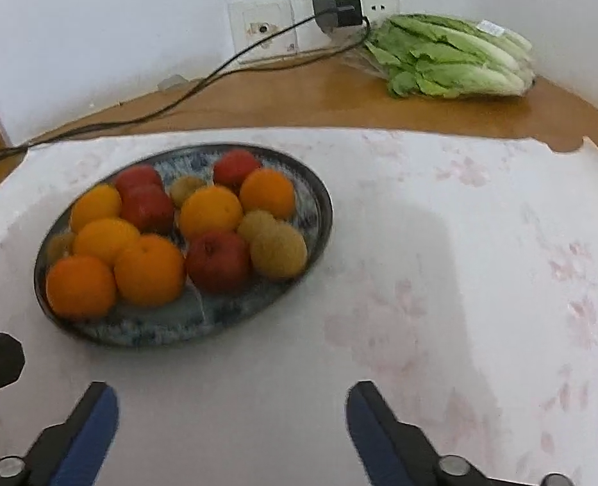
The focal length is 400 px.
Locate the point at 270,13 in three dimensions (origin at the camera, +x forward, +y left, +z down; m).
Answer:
(0.465, 0.026, -0.309)

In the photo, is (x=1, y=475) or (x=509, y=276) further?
(x=509, y=276)

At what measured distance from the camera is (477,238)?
0.707ft

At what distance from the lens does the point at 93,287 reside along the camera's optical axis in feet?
0.519

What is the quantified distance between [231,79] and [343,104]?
0.546 ft

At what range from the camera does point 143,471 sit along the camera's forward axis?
0.126 m

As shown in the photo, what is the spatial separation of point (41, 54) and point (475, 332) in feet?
1.700

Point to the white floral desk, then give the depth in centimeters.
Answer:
[490, 302], 18.1 centimeters

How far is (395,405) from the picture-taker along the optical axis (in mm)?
146

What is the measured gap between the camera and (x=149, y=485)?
0.122 metres

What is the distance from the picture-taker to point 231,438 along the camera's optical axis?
0.453ft

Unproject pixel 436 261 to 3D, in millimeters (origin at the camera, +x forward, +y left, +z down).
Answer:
(204, -74, 9)

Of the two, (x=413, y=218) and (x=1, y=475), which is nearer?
(x=1, y=475)

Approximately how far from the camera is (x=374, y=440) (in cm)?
9.0

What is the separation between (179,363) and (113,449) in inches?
1.92

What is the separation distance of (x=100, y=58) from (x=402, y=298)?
0.451 meters

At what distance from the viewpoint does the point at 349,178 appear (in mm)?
266

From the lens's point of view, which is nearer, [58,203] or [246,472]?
[246,472]
